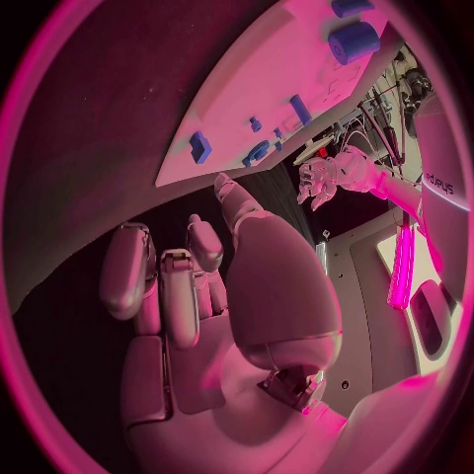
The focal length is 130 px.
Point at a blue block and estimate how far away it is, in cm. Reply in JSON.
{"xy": [201, 148], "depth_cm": 12.8}
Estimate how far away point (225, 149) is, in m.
0.217
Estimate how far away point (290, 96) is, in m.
0.130
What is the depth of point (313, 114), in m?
0.244
